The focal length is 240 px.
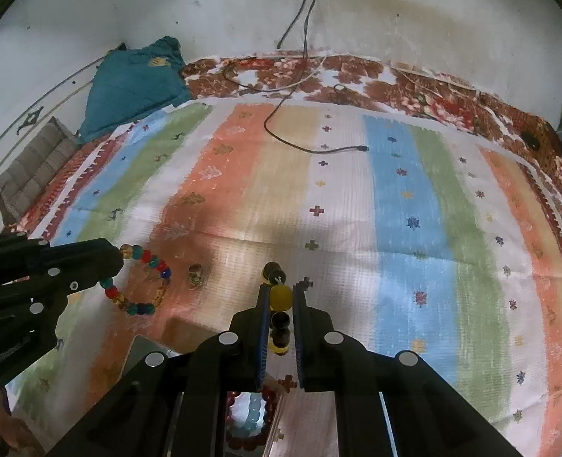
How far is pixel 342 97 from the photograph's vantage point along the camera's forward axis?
1.894 ft

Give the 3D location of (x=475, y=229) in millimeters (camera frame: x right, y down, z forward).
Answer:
(322, -2, 301)

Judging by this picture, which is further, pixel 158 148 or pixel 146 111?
pixel 146 111

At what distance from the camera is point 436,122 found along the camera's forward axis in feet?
1.71

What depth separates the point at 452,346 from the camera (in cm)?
20.3

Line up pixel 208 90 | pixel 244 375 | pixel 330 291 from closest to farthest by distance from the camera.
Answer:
pixel 244 375
pixel 330 291
pixel 208 90

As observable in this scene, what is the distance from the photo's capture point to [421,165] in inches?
15.64

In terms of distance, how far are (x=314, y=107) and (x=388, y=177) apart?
29.0cm

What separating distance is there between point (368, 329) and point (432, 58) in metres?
0.94

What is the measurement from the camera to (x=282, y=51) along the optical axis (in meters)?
0.73

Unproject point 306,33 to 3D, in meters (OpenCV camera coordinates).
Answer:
(0.088, -0.718, 0.660)

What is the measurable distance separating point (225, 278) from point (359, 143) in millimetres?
356

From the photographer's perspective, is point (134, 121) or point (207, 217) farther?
point (134, 121)

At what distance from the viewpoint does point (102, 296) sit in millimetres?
257

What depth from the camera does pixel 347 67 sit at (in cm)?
65.1

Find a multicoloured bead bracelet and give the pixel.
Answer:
[146,281]

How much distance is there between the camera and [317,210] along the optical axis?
0.34 meters

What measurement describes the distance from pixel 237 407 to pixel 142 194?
0.37 meters
